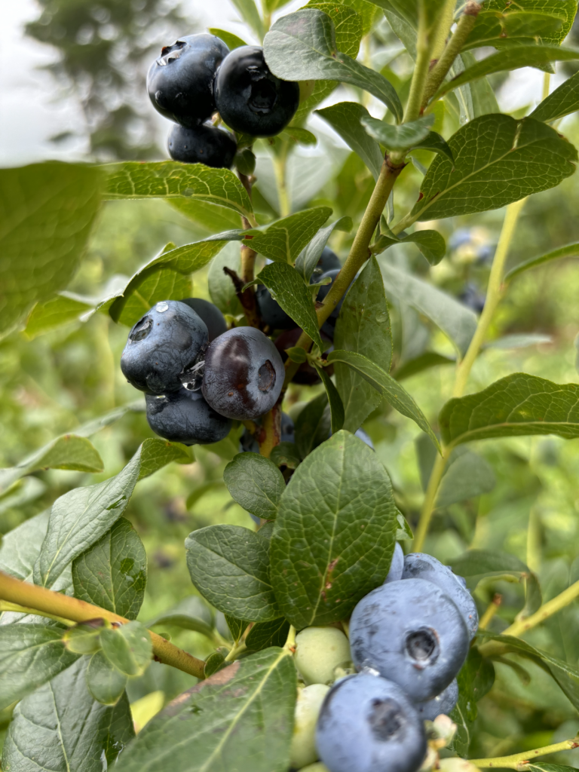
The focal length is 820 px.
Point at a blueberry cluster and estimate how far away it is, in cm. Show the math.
Location: (199, 371)
Opposite edges: (127, 341), (275, 401)
Size in the image = sqrt((275 - 127)^2 + (401 - 341)^2) = 160 px
Actual size: about 2.6 cm
Distance from the camera = focal length * actual size / size in the image = 820 * 2.6 / 160 = 13.3 cm
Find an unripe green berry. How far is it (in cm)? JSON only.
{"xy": [320, 653], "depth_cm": 11.8}
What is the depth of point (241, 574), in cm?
12.5
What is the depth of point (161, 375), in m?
0.135
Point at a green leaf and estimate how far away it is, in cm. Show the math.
Location: (332, 533)
Opposite edges: (307, 625), (356, 437)
Size in the image = sqrt((356 - 307)^2 + (625 - 437)^2) = 194 px
Actual size: about 2.8 cm
Distance from the camera = focal length * actual size / size in the image = 820 * 2.8 / 194 = 11.8 cm
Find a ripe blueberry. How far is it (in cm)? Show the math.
Location: (410, 636)
Opposite edges: (363, 598), (454, 675)
Size in the image = sqrt((454 - 363)^2 + (675 - 598)^2) = 119 px
Actual size: about 1.6 cm
Distance from the camera = focal length * actual size / size in the image = 820 * 1.6 / 119 = 11.0 cm
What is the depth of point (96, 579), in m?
0.131
